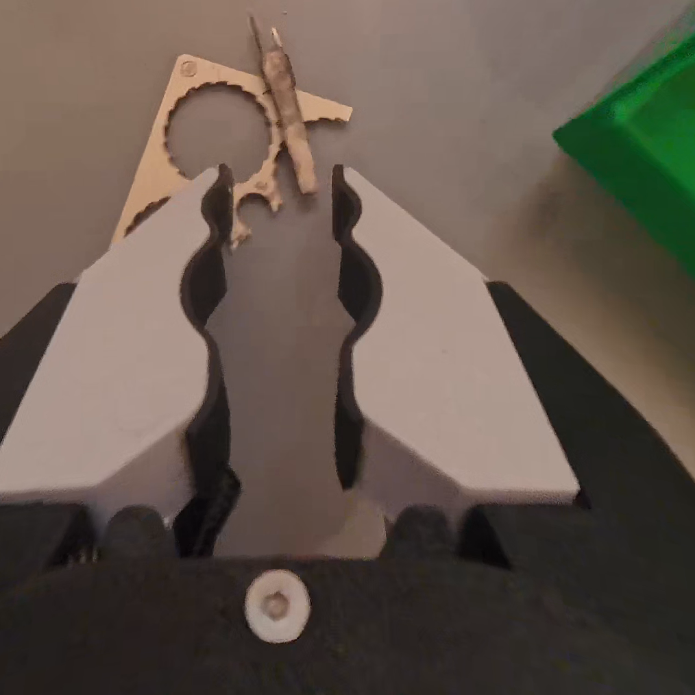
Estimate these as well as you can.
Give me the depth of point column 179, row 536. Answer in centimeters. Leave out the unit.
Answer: 16.9
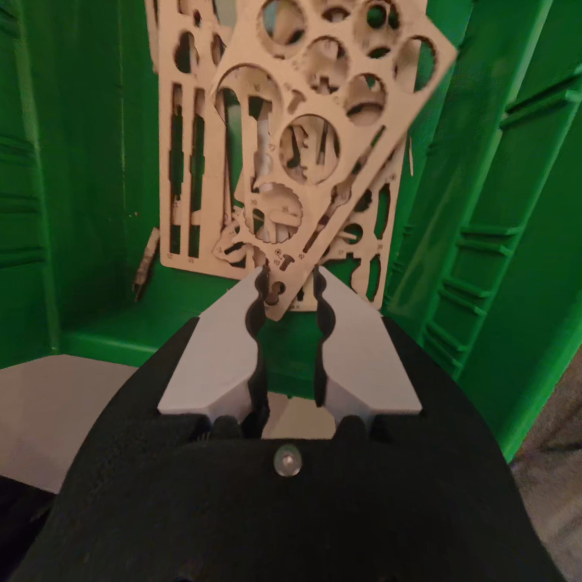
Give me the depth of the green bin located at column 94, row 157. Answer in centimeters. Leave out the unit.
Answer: 13.6
